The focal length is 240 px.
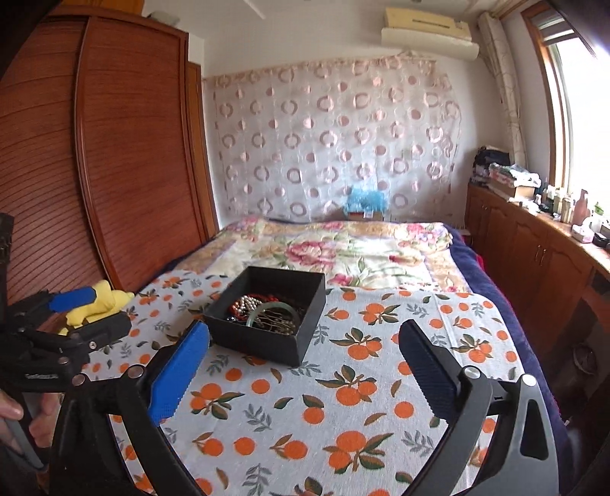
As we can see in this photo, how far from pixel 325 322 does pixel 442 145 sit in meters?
2.007

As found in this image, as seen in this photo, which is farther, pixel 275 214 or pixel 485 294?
pixel 275 214

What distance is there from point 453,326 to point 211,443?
1.105 ft

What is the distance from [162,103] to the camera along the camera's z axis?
869mm

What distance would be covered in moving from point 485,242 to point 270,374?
1.923m

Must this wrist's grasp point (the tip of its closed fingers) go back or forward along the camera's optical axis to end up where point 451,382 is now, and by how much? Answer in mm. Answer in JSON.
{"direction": "back", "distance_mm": 70}

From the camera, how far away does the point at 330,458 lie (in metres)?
0.154

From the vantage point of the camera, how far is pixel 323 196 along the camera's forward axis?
209.1cm

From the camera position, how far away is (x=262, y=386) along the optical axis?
0.770 ft

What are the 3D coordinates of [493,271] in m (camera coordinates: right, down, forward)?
(1.395, 0.104, 1.311)

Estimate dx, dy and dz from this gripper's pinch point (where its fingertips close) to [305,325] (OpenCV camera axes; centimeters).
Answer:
(0.1, 4.2, 13.5)

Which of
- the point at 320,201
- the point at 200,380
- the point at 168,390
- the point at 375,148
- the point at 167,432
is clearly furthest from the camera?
the point at 320,201

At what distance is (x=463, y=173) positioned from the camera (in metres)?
1.651

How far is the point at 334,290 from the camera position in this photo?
0.385 m

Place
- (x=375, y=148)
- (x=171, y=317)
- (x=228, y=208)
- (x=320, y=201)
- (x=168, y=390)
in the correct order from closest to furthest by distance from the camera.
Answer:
1. (x=168, y=390)
2. (x=171, y=317)
3. (x=375, y=148)
4. (x=320, y=201)
5. (x=228, y=208)

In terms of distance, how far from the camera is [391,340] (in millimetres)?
278

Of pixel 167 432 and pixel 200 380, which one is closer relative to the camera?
pixel 167 432

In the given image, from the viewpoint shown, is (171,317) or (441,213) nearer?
(171,317)

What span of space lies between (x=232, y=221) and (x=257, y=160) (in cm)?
70.4

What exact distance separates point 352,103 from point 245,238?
1.439 m

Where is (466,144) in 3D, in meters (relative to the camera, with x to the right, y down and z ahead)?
(1.428, -0.996, 1.524)

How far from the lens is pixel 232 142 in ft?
6.566

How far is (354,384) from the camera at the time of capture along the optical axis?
229 mm

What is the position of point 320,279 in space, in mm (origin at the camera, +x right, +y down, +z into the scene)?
(24, 31, 332)

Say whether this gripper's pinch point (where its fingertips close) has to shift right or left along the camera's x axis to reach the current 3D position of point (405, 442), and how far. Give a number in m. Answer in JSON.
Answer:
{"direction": "right", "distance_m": 0.095}

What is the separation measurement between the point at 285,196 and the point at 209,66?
5.434 ft

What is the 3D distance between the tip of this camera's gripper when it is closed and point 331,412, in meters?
0.142
